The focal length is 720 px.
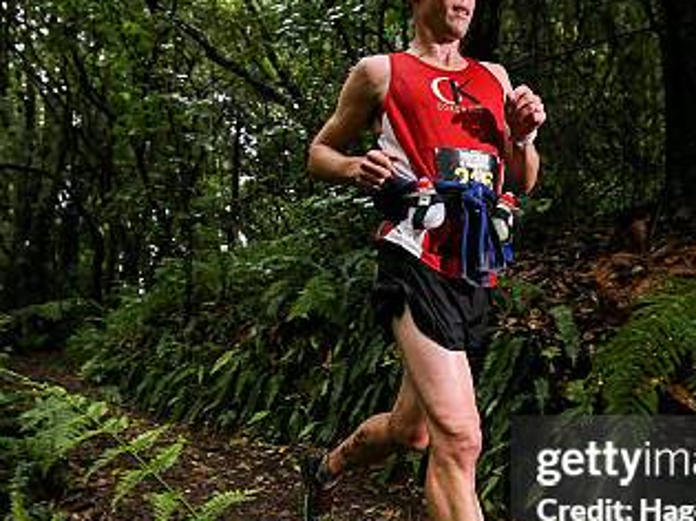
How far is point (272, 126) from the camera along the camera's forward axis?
7.51 metres

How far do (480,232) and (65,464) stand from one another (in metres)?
2.75

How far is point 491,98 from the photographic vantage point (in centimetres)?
270

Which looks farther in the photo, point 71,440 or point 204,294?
point 204,294

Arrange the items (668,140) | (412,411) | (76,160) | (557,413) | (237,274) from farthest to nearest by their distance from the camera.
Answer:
(76,160) > (237,274) > (668,140) > (557,413) > (412,411)

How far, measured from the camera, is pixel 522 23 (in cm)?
570

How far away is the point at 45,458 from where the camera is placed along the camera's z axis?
370 cm

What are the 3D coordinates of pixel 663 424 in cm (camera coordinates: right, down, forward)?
(141, 73, 307)

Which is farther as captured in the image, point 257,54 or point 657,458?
point 257,54

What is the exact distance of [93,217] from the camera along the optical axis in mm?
12381

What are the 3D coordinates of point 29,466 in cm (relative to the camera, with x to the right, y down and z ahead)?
(-160, 105, 364)

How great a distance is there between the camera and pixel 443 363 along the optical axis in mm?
2430

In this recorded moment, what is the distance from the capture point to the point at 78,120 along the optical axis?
14261mm

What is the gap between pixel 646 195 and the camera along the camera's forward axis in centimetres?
612

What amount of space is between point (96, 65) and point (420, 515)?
9764 millimetres

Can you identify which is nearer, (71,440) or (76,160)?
(71,440)

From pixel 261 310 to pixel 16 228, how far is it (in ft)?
26.2

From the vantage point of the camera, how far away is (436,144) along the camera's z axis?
100 inches

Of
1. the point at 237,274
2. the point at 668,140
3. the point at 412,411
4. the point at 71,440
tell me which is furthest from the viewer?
the point at 237,274

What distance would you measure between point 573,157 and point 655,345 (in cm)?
313

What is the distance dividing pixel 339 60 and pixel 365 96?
4.63m

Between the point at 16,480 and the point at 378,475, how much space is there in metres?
1.98

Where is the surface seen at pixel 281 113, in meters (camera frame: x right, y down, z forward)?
(-0.73, -1.63, 8.36)
